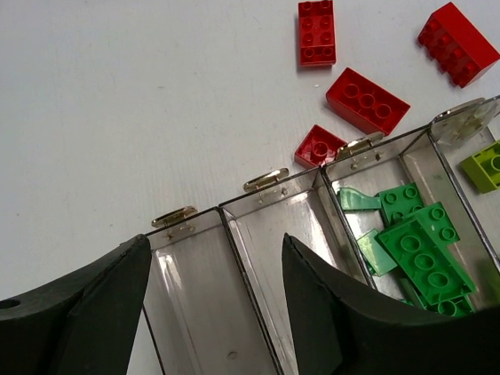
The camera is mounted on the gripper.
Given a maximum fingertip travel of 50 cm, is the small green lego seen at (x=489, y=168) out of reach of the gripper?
No
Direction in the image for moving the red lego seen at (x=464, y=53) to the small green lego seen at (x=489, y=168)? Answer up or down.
Down
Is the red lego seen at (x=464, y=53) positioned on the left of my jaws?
No
